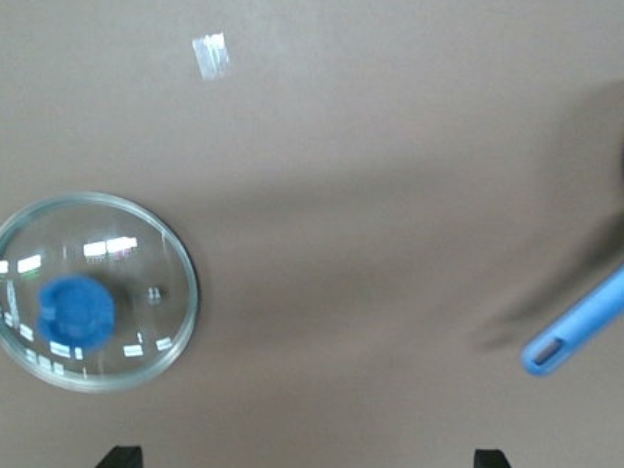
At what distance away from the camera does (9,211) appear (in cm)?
45.7

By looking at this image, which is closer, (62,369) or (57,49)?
(57,49)

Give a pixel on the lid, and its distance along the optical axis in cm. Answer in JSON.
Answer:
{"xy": [93, 292], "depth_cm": 43.3}

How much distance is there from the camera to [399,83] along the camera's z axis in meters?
0.453

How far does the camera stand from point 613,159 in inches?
18.91

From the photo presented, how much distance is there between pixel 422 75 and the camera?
453 mm

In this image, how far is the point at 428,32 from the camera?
1.460ft

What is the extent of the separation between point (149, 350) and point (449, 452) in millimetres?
304

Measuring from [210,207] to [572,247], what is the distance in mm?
325

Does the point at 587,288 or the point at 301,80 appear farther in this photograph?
the point at 587,288

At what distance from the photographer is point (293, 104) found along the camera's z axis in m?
0.451

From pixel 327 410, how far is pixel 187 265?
188 mm

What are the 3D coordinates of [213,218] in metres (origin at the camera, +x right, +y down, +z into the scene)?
(-0.081, -0.012, 0.469)

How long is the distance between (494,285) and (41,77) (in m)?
0.410

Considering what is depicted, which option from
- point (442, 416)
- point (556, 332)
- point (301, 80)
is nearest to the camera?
point (556, 332)

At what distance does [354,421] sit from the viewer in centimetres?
52.4

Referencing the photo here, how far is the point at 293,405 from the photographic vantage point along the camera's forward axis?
515 mm

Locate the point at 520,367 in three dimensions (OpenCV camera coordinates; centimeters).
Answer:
(20.1, 12.8, 52.3)
